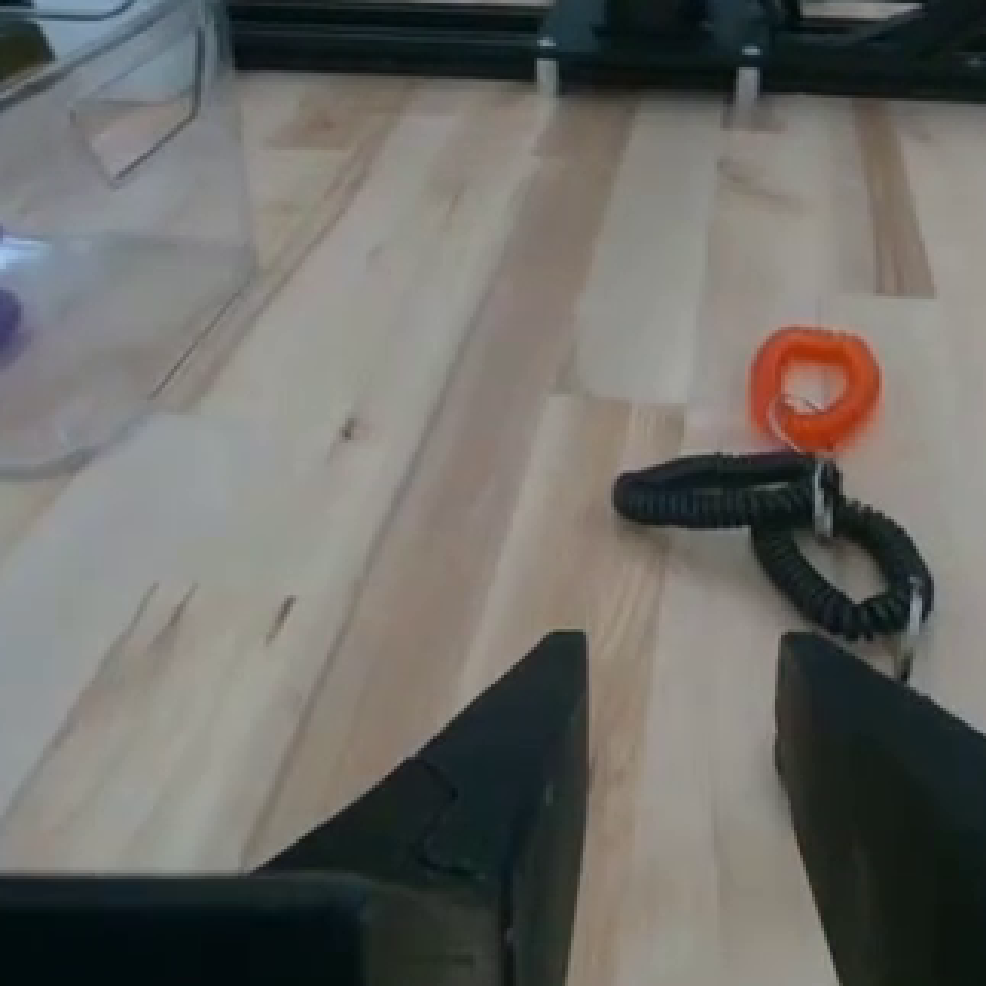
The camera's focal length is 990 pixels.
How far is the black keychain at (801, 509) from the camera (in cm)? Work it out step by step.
Real size ≈ 3.3 cm
Edge pixels: (766, 571), (829, 462)
Size in pixels = √((829 − 766)² + (571 − 462)²) = 126 px
Depth = focal length × real size / size in pixels = 990 × 3.3 / 126 = 25.9 cm
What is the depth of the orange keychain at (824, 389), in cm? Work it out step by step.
Real size ≈ 4.2 cm
Edge pixels: (752, 389), (880, 389)
Size in pixels = 880 − 752 = 128 px
Depth = focal length × real size / size in pixels = 990 × 4.2 / 128 = 32.5 cm
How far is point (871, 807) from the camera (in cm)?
7.9
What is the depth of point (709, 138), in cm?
49.9
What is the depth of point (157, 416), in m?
0.321
